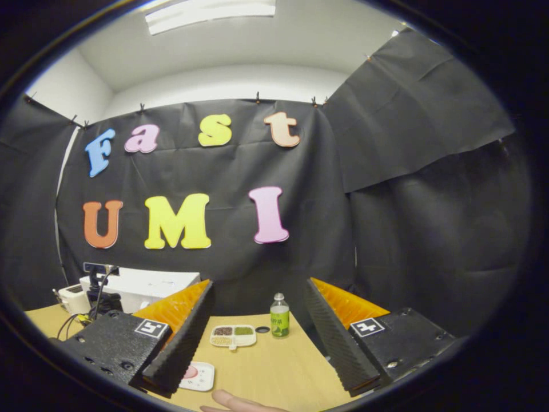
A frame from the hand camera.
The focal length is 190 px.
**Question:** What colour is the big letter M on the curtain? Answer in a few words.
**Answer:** Bright yellow

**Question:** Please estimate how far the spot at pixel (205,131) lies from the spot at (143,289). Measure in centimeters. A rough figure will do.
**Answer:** 91

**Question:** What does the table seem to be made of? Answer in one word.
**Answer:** Wood

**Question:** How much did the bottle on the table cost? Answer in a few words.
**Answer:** Can't tell from the photo

